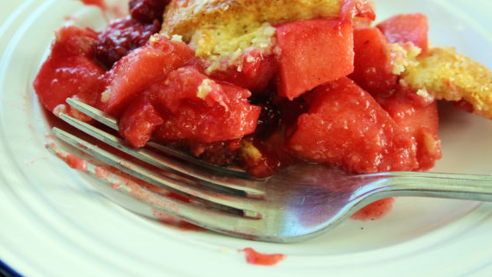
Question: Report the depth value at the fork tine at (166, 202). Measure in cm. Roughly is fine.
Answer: 19 cm from the camera.

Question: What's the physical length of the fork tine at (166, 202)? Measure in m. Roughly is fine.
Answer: 0.06 m, roughly.

